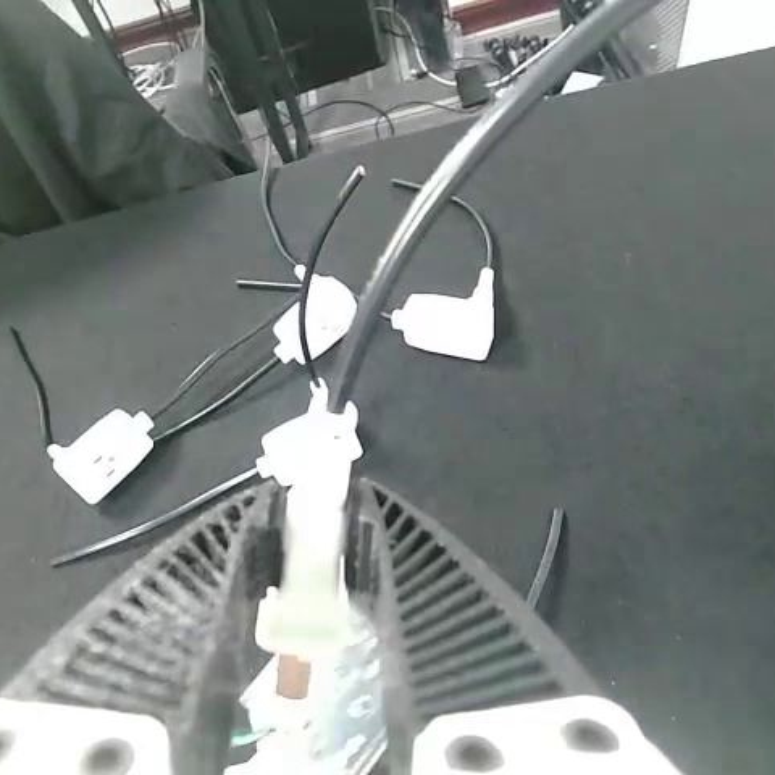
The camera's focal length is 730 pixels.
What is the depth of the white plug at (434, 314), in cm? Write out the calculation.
Actual size ~ 5.7 cm
Endpoints: (393, 314), (493, 314)
Size in the image = 493 - 393 = 100 px
Depth = focal length * actual size / size in the image = 730 * 5.7 / 100 = 41.6 cm
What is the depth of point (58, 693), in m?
0.08
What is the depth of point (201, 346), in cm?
45.2
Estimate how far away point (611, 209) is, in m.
0.42
